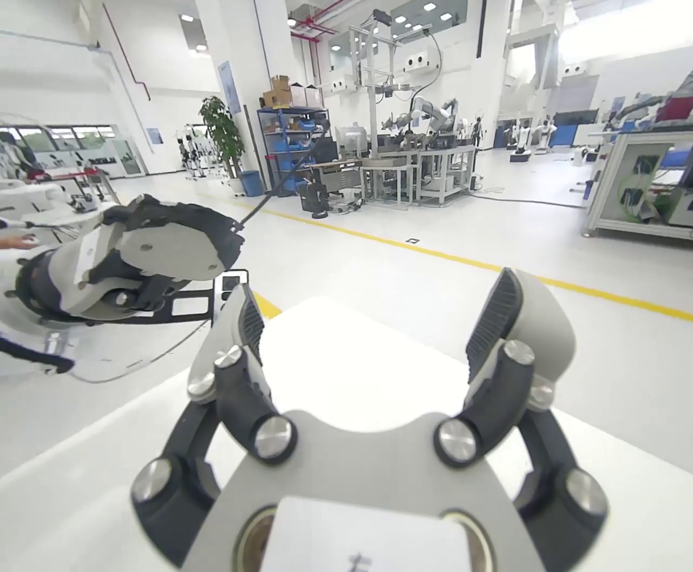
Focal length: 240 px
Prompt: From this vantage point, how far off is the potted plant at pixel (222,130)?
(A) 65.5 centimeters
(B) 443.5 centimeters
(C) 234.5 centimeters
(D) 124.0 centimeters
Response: B

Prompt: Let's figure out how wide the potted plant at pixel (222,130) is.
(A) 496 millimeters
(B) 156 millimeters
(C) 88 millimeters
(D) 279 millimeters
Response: A

